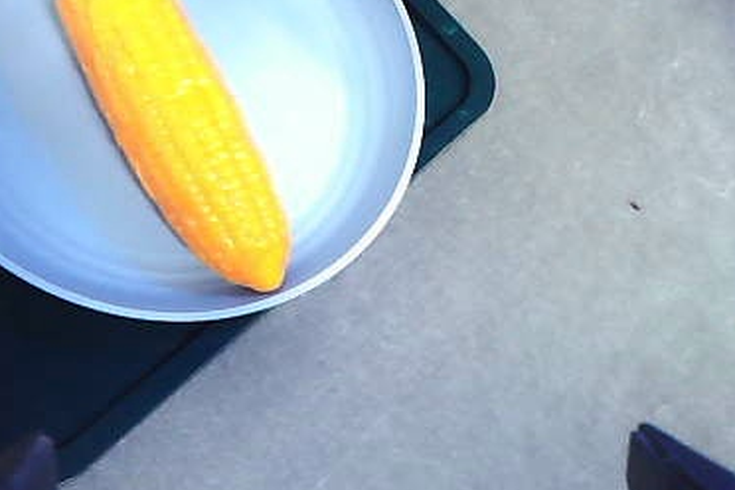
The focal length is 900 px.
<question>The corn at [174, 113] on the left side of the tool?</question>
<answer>Yes</answer>
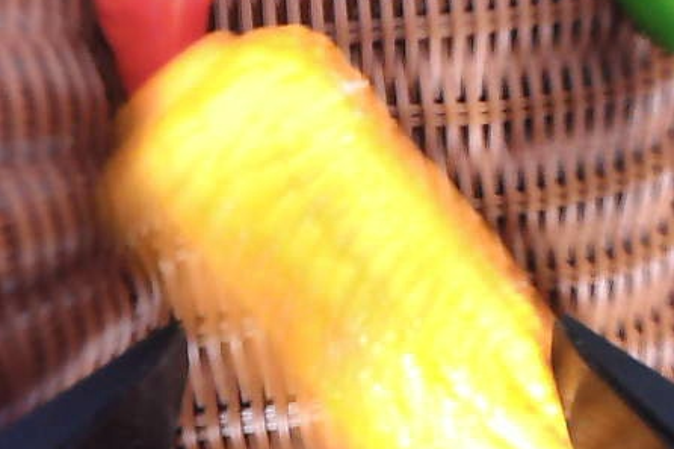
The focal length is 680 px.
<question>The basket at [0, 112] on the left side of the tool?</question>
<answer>Yes</answer>
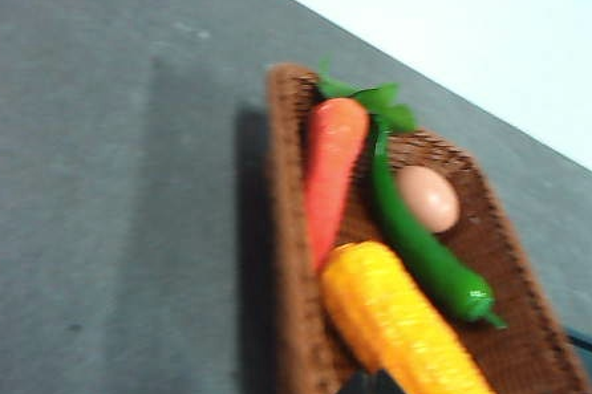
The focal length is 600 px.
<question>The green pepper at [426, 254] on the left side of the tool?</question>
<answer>No</answer>
